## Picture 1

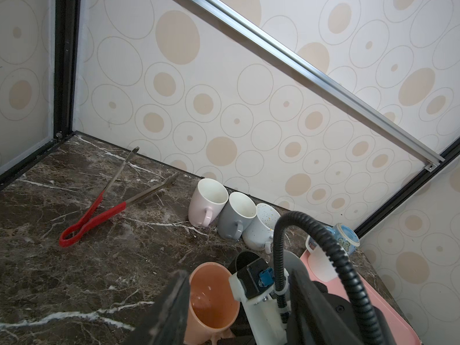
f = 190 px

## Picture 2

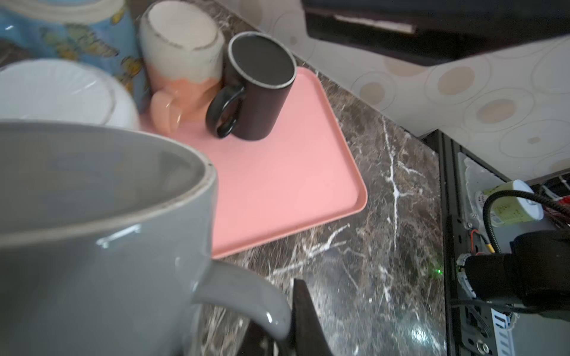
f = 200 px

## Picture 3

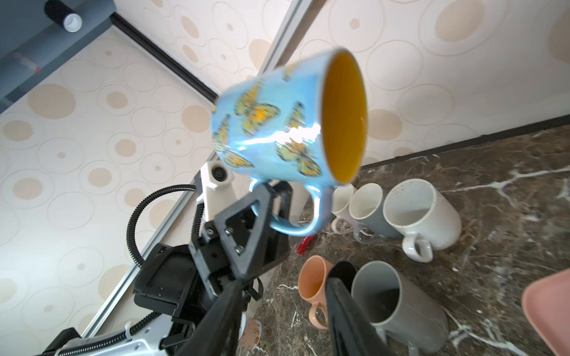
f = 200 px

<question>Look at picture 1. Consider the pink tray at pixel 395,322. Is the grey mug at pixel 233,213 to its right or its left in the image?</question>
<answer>Left.</answer>
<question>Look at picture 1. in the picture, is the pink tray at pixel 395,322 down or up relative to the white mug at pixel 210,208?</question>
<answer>Down.</answer>
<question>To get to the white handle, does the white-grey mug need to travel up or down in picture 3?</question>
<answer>Up.</answer>
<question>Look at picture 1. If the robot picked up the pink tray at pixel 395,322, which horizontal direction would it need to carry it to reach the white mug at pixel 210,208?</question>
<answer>Left.</answer>
